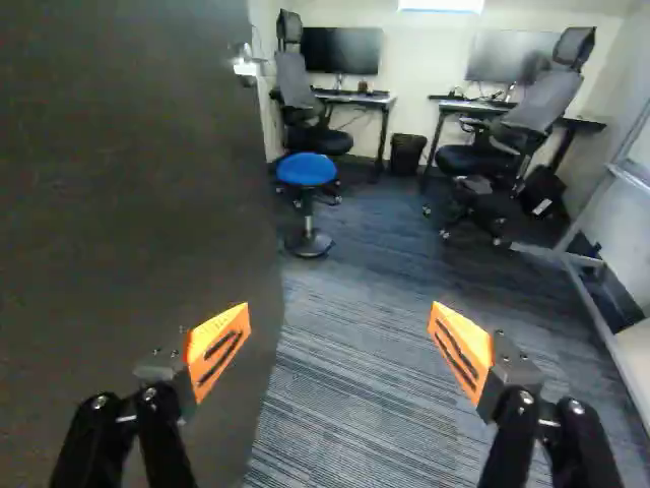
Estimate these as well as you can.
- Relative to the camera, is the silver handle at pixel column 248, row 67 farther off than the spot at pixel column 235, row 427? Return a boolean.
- False
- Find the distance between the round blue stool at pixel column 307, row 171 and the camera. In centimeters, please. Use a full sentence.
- The round blue stool at pixel column 307, row 171 is at a depth of 124.1 cm.
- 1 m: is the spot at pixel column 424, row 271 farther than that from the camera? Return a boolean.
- True
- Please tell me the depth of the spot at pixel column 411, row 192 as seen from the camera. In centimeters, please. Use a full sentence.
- The spot at pixel column 411, row 192 is at a depth of 236.4 cm.
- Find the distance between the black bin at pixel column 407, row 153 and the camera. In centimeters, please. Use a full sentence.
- Seen from the camera, the black bin at pixel column 407, row 153 lies at a depth of 254.0 cm.
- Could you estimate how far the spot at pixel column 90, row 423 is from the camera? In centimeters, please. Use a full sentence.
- From the viewpoint of this photo, the spot at pixel column 90, row 423 is 9.0 cm away.
